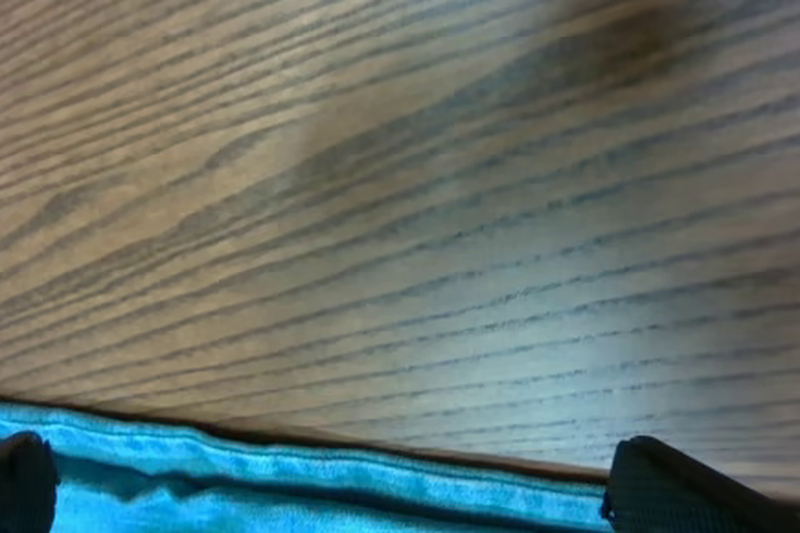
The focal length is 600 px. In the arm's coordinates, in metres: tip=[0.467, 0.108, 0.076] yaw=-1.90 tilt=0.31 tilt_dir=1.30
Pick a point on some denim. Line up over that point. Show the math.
Denim: at (186, 504)
Where the gripper would land: (424, 252)
Gap right in the image ≈ -0.078 m
Gap up in the image ≈ -0.111 m
Image right, in the arm's axes = (cos(yaw), sin(yaw)) = (cos(-1.90), sin(-1.90)) = (-0.323, -0.946)
Image up, in the arm's axes = (-sin(yaw), cos(yaw)) = (0.946, -0.323)
Move = gap right * image right + gap up * image up = -0.078 * (-0.323, -0.946) + (-0.111) * (0.946, -0.323) = (-0.080, 0.110) m
Goal = tip + move = (0.467, 0.108) + (-0.080, 0.110) = (0.387, 0.218) m
Length of the move = sqrt((-0.080)^2 + 0.110^2) = 0.136 m
Already lined up (within 0.02 m)? 0.136 >= 0.02, so no
